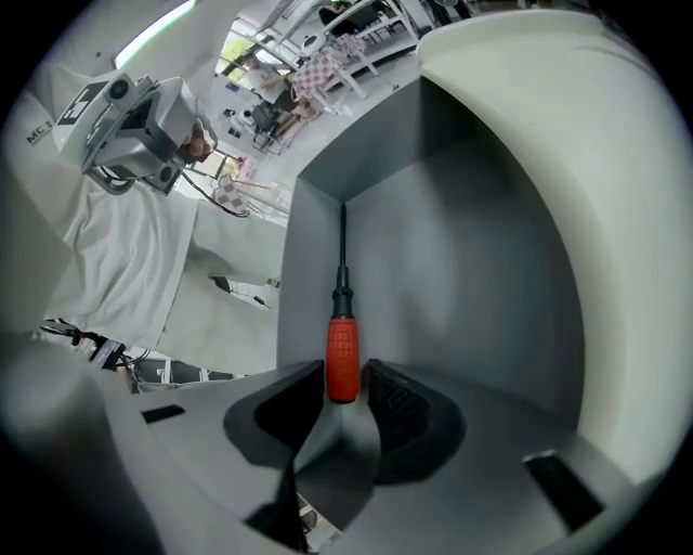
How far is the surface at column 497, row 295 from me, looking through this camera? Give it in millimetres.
Roughly 70 millimeters.
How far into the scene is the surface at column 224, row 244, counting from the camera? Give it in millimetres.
Somewhere near 275 millimeters.
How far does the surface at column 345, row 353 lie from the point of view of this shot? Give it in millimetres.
Close to 102 millimeters.
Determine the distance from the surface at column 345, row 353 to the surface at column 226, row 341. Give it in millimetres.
Somewhere around 270 millimeters.
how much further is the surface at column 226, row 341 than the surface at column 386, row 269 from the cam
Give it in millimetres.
Just about 150 millimeters.
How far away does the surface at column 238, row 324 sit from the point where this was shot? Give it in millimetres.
The camera is 269 millimeters from the surface at column 238, row 324.
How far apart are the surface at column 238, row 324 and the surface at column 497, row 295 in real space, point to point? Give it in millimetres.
351 millimeters or so.
